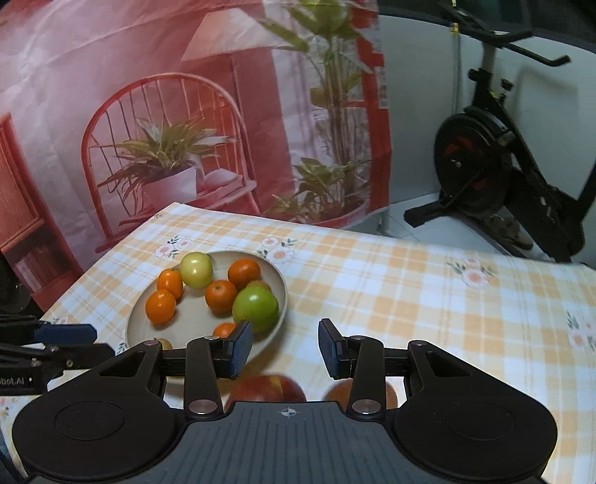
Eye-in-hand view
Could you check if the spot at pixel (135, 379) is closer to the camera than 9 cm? Yes
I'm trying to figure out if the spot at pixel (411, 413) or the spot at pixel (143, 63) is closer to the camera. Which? The spot at pixel (411, 413)
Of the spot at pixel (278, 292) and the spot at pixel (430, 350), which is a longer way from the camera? The spot at pixel (278, 292)
